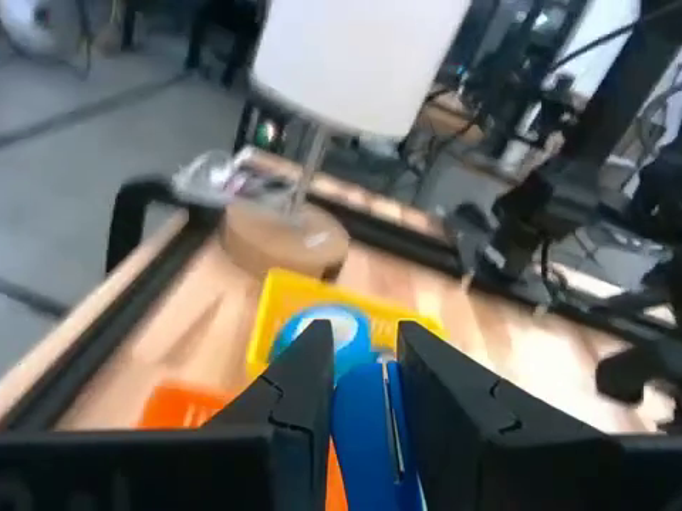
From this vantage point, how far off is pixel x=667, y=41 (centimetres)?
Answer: about 45.2 centimetres
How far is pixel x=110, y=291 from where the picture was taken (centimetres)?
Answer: about 34.8 centimetres
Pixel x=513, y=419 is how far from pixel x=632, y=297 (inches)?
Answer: about 25.2 inches
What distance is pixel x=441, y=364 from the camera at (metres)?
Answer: about 0.081 metres
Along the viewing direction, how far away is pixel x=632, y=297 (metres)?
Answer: about 0.595 metres
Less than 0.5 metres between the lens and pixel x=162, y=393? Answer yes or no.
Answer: yes
